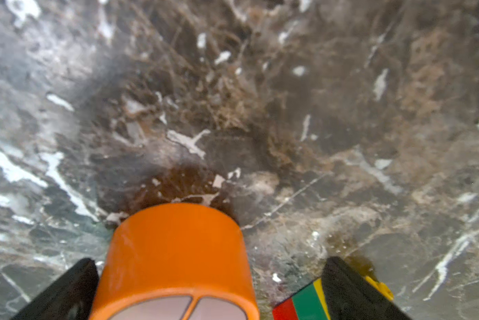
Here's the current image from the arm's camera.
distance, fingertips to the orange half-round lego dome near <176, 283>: 26 millimeters.
